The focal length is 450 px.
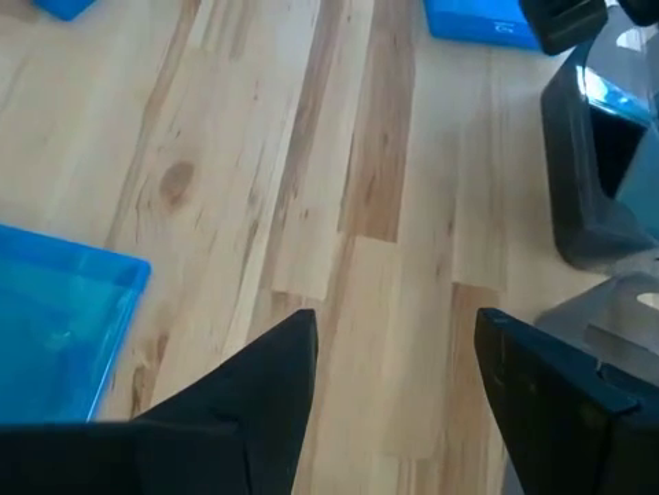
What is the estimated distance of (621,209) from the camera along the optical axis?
0.967ft

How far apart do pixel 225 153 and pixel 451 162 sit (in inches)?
6.60

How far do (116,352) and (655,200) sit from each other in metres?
0.358

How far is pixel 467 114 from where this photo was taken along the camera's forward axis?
35.9 centimetres

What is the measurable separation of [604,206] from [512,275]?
0.079 m

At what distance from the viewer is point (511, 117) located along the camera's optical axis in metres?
0.368

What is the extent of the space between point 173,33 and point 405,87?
0.581 feet

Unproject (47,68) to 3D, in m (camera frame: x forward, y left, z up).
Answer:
(0.301, 0.183, 0.117)

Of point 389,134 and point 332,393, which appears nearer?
point 332,393

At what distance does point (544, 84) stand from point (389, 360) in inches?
11.30

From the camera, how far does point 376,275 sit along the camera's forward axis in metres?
0.301

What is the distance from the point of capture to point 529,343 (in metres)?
0.080

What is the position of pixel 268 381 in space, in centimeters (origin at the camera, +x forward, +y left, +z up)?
(7.0, 0.9, -2.1)

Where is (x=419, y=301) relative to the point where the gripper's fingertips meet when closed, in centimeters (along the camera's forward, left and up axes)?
(19.3, -4.4, -1.8)

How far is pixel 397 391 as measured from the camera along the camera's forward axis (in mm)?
280

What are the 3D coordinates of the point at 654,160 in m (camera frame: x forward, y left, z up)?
(0.304, -0.233, 0.063)

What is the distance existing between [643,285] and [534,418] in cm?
27.9

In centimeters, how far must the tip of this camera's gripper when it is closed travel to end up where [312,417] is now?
17.9

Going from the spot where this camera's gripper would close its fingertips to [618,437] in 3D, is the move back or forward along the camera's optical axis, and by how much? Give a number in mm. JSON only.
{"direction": "back", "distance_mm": 54}

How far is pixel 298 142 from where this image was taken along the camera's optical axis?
0.321m

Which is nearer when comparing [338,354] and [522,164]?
[338,354]

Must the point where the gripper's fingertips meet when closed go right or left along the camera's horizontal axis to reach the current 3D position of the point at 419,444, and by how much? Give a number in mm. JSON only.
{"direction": "right", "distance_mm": 39}

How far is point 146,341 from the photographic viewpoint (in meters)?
0.261

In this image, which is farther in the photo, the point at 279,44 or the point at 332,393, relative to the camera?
the point at 279,44

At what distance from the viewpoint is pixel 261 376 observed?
7.2cm
